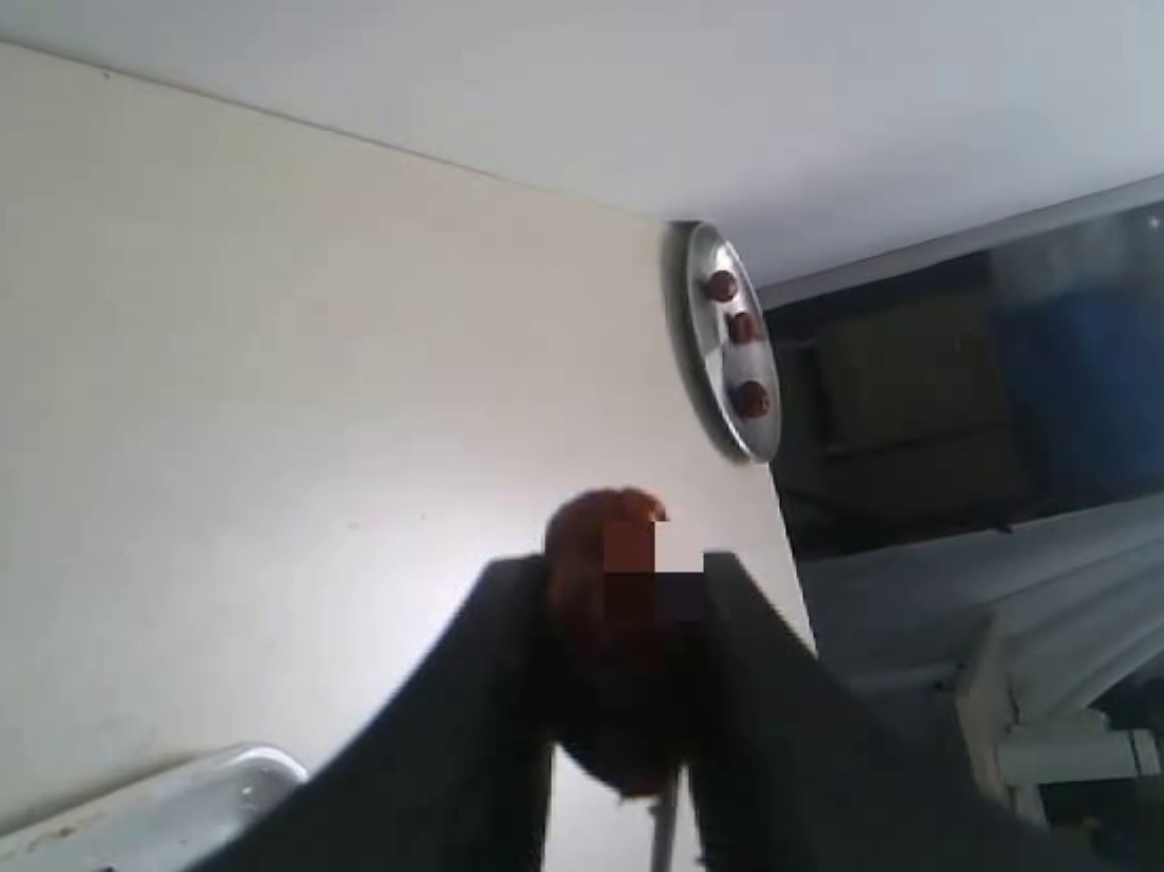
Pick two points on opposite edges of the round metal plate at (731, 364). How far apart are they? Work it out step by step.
True span ≈ 19.6 cm
Edge pixels: (699, 225), (758, 461)
Span in the image = √((758 − 699)² + (461 − 225)²) = 243 px
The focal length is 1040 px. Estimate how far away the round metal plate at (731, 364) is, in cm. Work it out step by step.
Depth = focal length × true span ÷ span in the image = 1040 × 19.6 ÷ 243 = 83.9 cm
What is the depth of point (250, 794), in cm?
30.4
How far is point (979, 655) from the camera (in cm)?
187.8
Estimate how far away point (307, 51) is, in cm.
36.0
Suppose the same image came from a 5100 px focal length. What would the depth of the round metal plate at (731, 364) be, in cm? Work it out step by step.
Depth = focal length × true span ÷ span in the image = 5100 × 19.6 ÷ 243 = 411.4 cm
